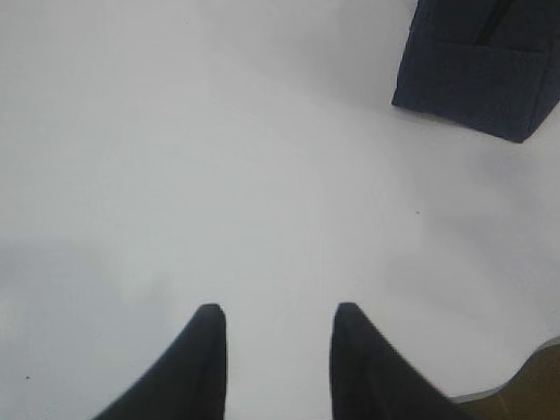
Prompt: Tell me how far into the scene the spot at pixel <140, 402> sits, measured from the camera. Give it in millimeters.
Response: Roughly 79mm.

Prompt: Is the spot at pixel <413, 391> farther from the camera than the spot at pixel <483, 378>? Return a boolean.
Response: False

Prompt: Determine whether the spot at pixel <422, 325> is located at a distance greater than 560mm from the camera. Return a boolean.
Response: False

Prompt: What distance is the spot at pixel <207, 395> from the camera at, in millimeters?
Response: Roughly 94mm.

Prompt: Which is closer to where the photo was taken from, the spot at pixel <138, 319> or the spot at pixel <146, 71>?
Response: The spot at pixel <138, 319>.

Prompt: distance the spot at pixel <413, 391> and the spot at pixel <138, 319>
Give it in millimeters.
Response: Roughly 340mm.

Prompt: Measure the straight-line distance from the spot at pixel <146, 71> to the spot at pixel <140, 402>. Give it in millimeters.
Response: Roughly 533mm.

